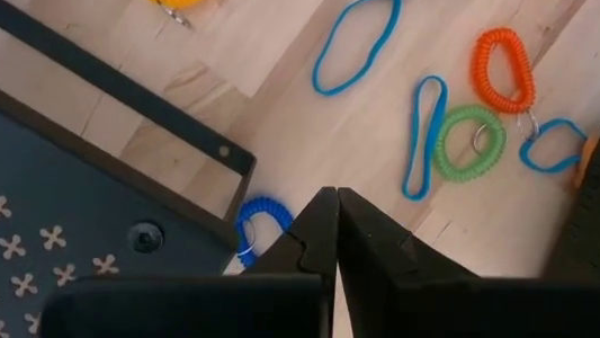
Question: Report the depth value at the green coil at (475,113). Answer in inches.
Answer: around 9.4in

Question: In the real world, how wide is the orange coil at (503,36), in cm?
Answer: around 3.8cm

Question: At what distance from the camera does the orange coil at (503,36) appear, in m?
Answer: around 0.233m

